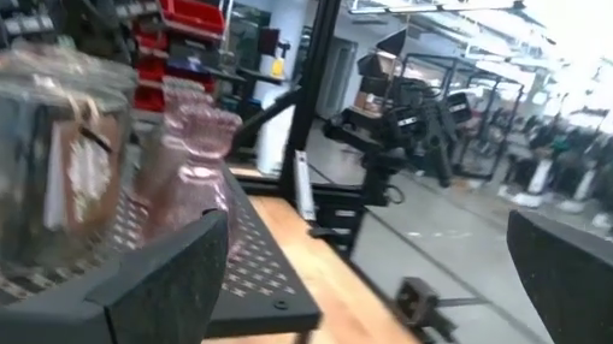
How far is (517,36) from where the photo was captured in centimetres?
466.0

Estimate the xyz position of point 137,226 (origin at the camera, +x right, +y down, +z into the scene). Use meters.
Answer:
(-0.113, 0.037, 0.272)

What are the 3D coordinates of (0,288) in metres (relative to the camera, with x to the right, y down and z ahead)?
(-0.138, 0.052, 0.188)

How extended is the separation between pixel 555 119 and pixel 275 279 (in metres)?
5.370

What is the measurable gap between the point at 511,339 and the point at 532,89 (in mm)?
3525

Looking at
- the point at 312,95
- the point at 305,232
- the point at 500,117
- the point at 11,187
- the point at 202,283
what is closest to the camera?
the point at 202,283

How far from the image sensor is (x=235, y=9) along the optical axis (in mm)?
4944

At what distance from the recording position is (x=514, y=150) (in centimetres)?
480.4

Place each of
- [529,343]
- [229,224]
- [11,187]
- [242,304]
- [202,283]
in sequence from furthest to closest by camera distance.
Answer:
[529,343], [229,224], [242,304], [11,187], [202,283]

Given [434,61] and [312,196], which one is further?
[434,61]

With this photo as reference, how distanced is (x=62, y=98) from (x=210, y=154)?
90mm

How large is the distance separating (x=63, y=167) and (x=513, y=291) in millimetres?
3303

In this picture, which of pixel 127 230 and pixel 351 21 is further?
pixel 351 21

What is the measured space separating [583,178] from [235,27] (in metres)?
4.666

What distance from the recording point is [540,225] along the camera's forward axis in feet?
0.295

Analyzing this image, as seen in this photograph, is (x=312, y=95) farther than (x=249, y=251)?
Yes

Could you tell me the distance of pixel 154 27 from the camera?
546mm

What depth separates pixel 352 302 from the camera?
506mm

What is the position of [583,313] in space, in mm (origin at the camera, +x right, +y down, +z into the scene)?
(57, 29, 76)

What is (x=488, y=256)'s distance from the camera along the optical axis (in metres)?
3.388

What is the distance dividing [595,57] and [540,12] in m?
0.839

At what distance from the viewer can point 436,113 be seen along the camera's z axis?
2.578 ft

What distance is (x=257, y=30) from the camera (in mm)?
4918
